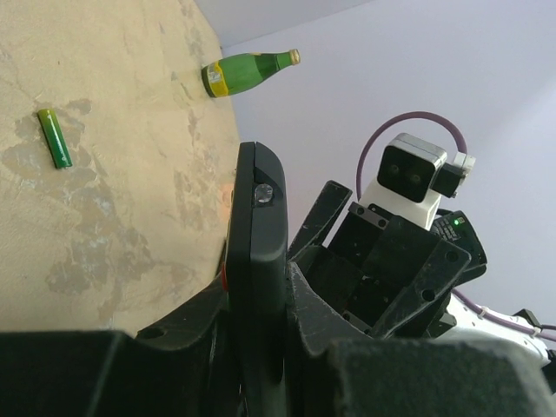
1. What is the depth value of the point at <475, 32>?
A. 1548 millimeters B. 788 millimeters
B. 788 millimeters
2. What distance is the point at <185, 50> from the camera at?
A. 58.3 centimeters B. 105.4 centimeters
A. 58.3 centimeters
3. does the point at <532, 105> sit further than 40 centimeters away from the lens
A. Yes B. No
A. Yes
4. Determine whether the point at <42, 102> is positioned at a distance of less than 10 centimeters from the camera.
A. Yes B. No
B. No
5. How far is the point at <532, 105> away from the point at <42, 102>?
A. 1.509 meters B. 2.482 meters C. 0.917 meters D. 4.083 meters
C. 0.917 meters
